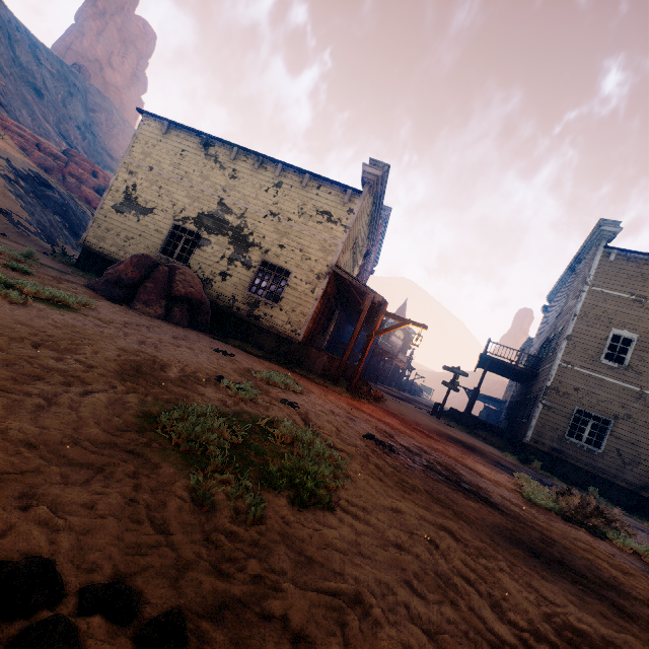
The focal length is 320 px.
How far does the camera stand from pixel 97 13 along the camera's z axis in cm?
7100

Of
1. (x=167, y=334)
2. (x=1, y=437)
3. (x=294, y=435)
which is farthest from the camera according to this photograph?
(x=167, y=334)

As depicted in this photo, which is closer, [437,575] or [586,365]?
[437,575]

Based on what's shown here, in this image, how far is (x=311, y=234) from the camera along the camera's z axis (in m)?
12.6

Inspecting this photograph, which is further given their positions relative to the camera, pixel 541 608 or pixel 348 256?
pixel 348 256

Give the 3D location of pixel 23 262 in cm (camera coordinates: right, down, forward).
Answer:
(-822, -170, 887)

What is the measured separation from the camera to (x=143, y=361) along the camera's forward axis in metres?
4.39

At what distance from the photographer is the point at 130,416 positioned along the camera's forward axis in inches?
104

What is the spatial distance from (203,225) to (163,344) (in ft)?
27.1

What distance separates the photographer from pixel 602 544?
5352mm

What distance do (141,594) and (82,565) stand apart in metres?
0.25

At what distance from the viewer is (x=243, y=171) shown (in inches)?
515

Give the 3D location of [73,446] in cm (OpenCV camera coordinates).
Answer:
(-149, 73, 193)

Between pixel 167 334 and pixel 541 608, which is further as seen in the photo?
pixel 167 334

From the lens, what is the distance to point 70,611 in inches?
40.9

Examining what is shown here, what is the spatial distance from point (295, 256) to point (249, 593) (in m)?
11.7

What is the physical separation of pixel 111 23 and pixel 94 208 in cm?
7127

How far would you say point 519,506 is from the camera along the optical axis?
18.6ft

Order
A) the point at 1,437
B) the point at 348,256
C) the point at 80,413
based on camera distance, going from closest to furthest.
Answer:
the point at 1,437 < the point at 80,413 < the point at 348,256

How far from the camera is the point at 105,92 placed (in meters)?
75.7

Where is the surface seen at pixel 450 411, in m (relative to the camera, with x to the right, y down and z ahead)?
(8.82, 6.06, 22.67)

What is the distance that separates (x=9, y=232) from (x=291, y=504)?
19051 millimetres

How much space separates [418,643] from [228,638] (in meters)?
0.94
